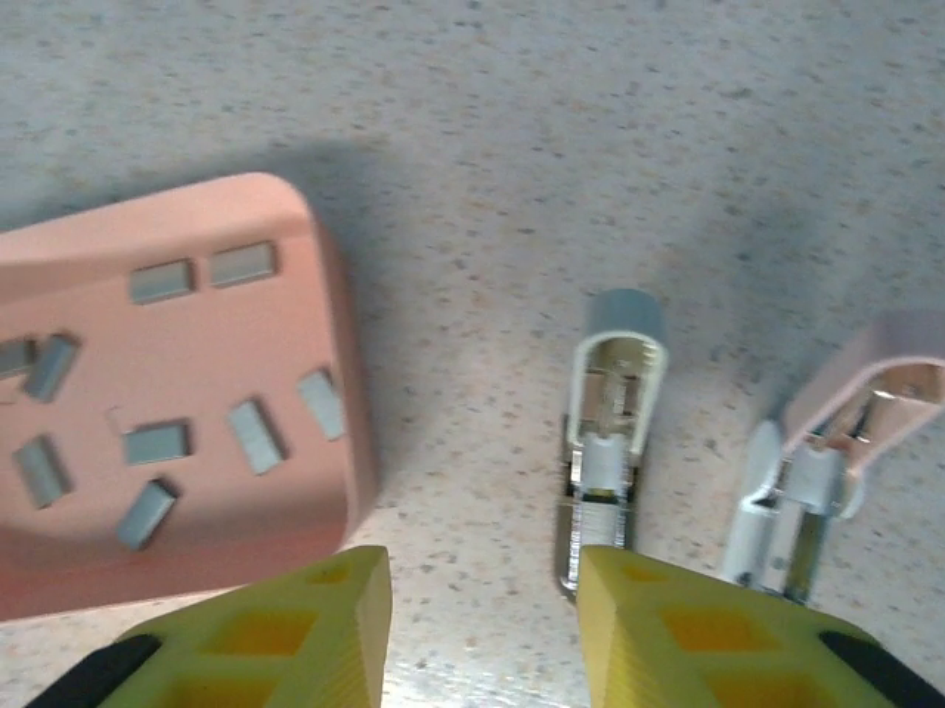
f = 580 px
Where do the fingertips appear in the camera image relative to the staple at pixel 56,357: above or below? below
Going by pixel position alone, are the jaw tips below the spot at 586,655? no
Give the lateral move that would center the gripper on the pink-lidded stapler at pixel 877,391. 3.9 in right
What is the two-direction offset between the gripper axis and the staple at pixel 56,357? 6.8 in left; 1.2 in down
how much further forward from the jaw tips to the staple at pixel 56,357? 5.6 in
